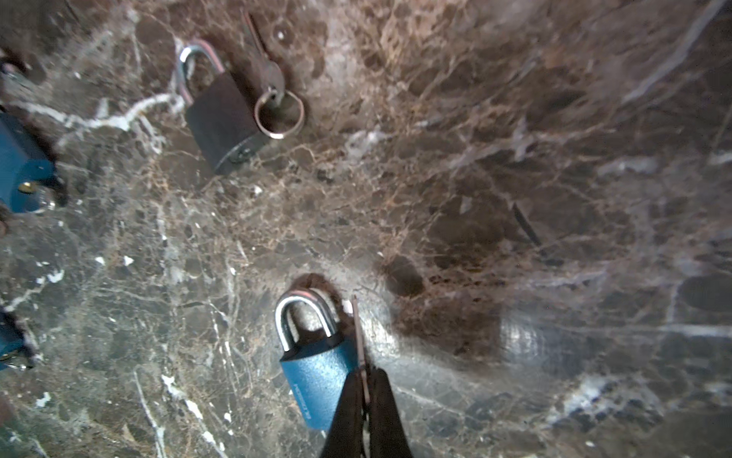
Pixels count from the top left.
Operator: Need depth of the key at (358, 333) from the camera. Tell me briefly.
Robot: The key at (358, 333) sits 11.8 centimeters from the camera.
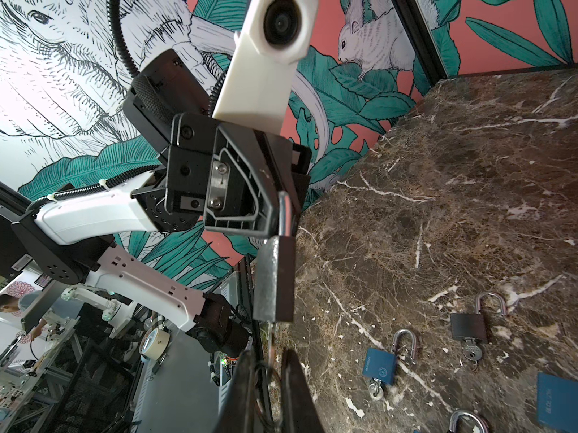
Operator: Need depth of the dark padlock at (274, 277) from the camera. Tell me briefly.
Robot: The dark padlock at (274, 277) sits 8.8 centimeters from the camera.
